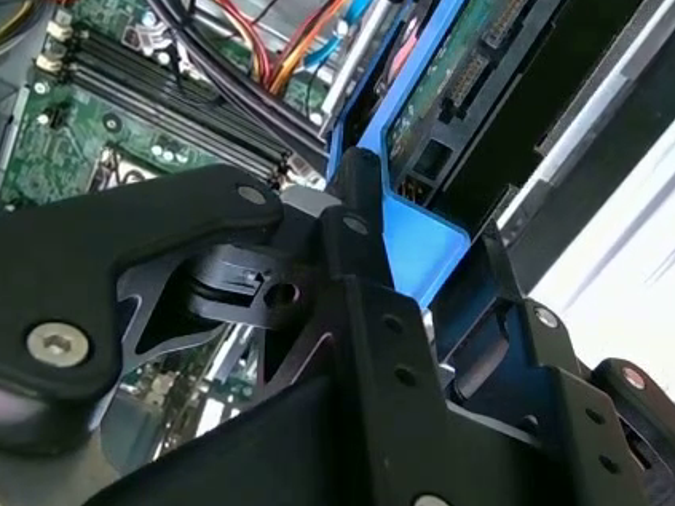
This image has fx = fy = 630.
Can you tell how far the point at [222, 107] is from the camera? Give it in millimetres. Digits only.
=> 374
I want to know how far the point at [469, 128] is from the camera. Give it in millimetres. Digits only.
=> 131
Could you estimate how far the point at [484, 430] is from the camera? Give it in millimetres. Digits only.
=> 88
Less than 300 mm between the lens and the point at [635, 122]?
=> Yes
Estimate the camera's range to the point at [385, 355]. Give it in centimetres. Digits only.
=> 8.2
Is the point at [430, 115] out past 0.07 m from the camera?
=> Yes
